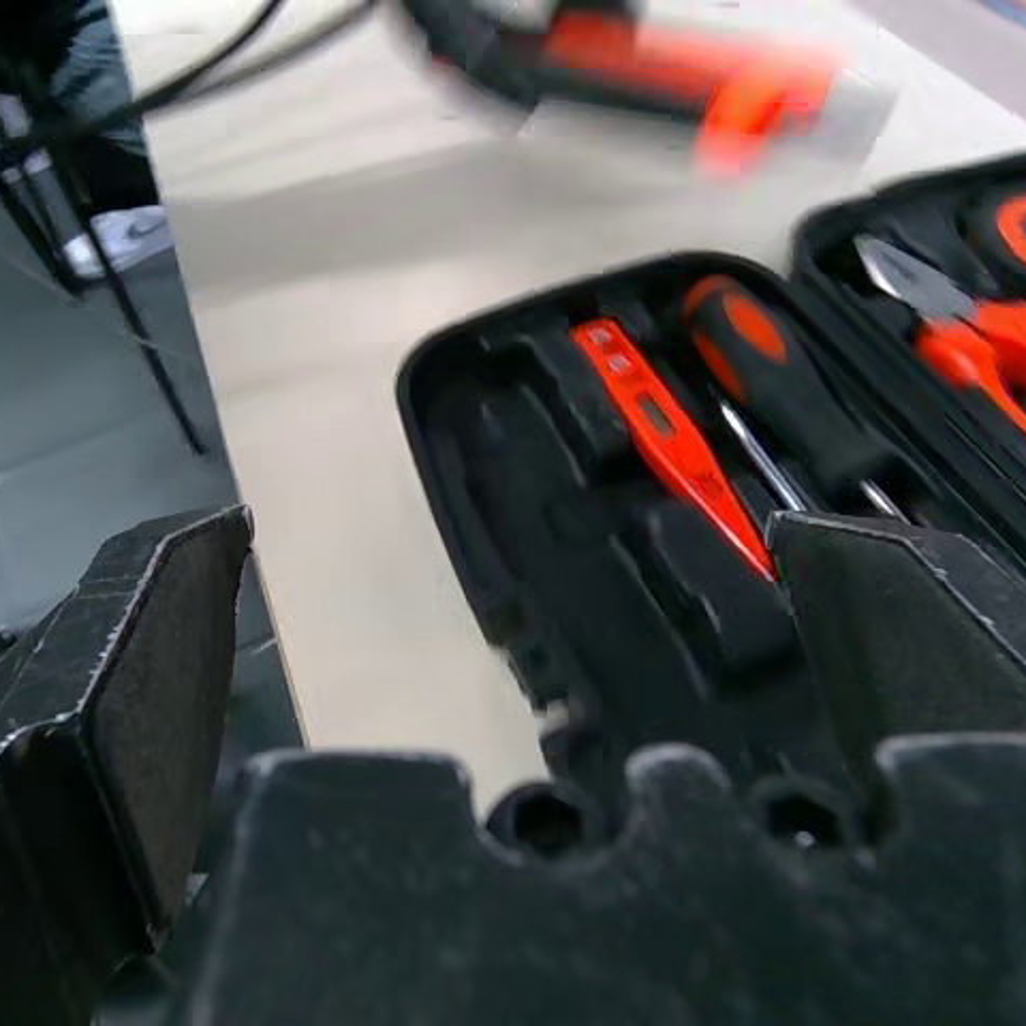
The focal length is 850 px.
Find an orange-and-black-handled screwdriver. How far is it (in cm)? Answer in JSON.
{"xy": [753, 353], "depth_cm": 26.3}
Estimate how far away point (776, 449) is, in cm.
25.3
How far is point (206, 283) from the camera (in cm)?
33.7
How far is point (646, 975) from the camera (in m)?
0.040
